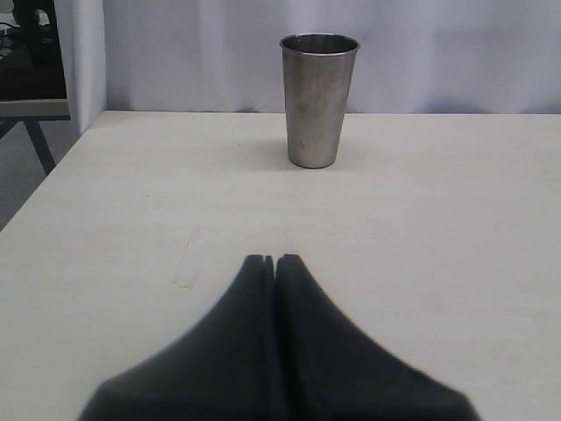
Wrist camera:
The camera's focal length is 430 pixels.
Query: Need the closer of the spot at pixel (550, 146) and the spot at pixel (525, 317) to the camera.
A. the spot at pixel (550, 146)
B. the spot at pixel (525, 317)
Result: B
Query: Need the closer of the spot at pixel (152, 89) and the spot at pixel (67, 277) to the camera.
A. the spot at pixel (67, 277)
B. the spot at pixel (152, 89)
Result: A
Query: Need the closer of the spot at pixel (227, 214) and the spot at pixel (202, 68) to the camera.
A. the spot at pixel (202, 68)
B. the spot at pixel (227, 214)
Result: B
Query: I want to know how far the spot at pixel (554, 298) is from the camera.
A. 356 mm
B. 568 mm
Result: A
